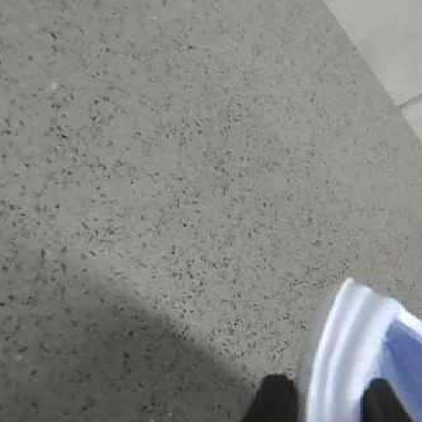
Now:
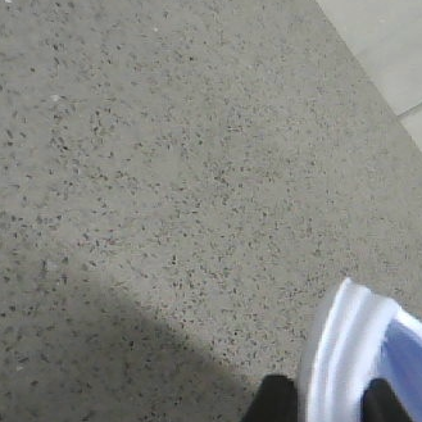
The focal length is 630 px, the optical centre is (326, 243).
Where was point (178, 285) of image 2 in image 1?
[178, 275]
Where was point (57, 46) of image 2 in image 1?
[55, 34]
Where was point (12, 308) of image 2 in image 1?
[11, 297]
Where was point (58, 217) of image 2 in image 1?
[57, 206]
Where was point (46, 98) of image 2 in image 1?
[44, 86]
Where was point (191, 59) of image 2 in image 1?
[190, 48]
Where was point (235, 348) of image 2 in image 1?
[235, 338]
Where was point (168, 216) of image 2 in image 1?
[168, 205]
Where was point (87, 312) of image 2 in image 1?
[87, 301]
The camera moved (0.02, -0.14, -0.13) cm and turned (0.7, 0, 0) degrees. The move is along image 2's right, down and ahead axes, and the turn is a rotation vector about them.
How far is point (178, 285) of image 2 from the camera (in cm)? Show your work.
Match in image 1: (178, 275)
Lens distortion: small
With the camera's turn undone = (178, 275) rotated by (-0.7, 0, 0) degrees = (178, 283)
Shift in y = 283 - 285 = -2 px, too small to triangulate
Depth ≈ 29.8 cm
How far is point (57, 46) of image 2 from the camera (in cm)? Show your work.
Match in image 1: (55, 34)
Lens distortion: small
With the camera's turn undone = (55, 34) rotated by (-0.7, 0, 0) degrees = (56, 43)
Shift in y = 43 - 46 = -3 px, too small to triangulate
Depth ≈ 27.9 cm
